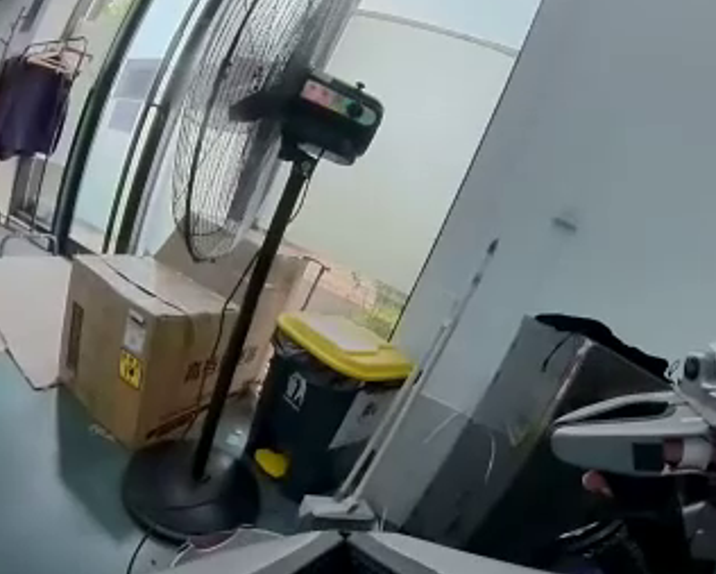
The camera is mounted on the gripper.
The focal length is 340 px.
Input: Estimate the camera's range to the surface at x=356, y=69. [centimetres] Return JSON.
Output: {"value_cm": 161.0}
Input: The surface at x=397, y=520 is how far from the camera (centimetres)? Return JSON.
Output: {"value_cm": 96.6}
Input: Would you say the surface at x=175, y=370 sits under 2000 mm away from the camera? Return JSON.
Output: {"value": true}
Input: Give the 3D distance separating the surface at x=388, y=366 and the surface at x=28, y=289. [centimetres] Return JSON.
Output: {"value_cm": 195.9}
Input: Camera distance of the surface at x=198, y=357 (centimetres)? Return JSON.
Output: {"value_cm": 99.7}
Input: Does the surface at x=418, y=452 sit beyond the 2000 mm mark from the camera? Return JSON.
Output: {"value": false}
